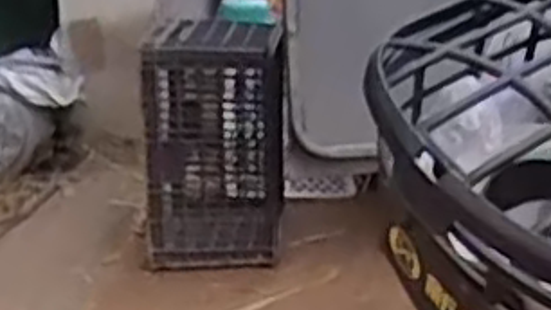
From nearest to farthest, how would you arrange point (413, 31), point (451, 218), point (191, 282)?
point (451, 218), point (413, 31), point (191, 282)

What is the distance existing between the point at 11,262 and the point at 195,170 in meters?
0.440

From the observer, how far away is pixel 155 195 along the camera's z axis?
94.69 inches

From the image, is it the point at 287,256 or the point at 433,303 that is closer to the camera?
the point at 433,303

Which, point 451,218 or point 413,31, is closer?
point 451,218

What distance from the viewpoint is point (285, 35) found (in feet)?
6.963

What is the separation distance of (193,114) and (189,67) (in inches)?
5.00

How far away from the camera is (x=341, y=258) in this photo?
2.354m

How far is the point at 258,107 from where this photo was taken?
7.371 feet

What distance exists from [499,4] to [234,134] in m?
1.523

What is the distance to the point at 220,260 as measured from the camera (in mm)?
2346

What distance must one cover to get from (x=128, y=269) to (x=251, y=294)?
31.9cm

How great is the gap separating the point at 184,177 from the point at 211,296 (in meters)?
0.321

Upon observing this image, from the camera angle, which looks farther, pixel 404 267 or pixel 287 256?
pixel 287 256

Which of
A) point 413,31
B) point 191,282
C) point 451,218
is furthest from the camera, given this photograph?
point 191,282

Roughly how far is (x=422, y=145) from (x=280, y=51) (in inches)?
57.26

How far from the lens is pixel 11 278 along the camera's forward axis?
227.3 centimetres

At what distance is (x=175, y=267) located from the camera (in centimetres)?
232.7

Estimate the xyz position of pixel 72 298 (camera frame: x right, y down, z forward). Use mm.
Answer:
(-426, 303, 2254)

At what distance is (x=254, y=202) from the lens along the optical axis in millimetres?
2379

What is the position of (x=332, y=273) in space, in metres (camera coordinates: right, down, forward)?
(0.124, 0.259, 2.288)

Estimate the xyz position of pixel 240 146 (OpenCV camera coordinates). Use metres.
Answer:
(-0.077, -0.018, 2.341)

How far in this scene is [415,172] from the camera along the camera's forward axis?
0.708m
